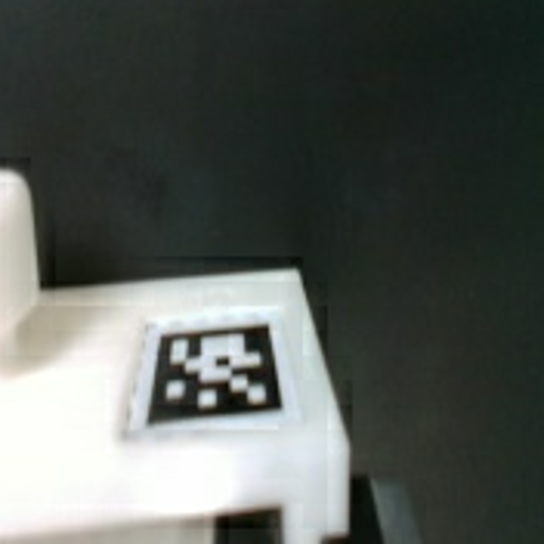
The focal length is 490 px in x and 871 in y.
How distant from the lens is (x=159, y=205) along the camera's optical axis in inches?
3.97

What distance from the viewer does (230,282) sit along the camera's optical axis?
101 millimetres

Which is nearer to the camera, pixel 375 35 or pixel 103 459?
pixel 103 459

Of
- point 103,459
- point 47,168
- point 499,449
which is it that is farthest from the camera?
point 499,449

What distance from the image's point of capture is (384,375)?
0.11 meters

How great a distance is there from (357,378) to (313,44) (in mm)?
43

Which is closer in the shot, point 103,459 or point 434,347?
point 103,459

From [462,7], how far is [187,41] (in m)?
0.06

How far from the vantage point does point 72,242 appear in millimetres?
100

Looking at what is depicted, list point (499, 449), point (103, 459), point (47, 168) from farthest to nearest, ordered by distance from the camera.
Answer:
point (499, 449) → point (47, 168) → point (103, 459)

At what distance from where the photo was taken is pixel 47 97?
95mm

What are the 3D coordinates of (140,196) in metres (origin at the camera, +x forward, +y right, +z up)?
(0.100, -0.027, 0.009)

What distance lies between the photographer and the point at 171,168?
3.92 inches

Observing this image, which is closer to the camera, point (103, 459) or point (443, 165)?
point (103, 459)

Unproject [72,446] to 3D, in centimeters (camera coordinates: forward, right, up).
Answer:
(6.3, -2.6, -1.3)

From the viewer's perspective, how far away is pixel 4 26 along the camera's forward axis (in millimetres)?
92

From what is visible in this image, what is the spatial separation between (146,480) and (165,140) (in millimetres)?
49

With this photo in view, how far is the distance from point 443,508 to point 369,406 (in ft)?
0.08

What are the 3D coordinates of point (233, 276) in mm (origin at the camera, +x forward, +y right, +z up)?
(104, -8, -1)

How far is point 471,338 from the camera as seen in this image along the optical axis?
0.11 m

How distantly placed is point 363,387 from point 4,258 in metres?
0.07

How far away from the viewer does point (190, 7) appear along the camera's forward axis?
9.5 cm
